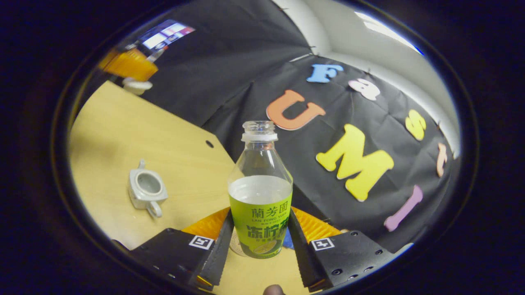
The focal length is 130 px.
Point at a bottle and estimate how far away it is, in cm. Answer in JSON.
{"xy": [259, 179], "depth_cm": 9.8}
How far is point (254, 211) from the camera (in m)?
0.092
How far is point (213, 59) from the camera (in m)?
0.779
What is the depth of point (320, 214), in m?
0.485
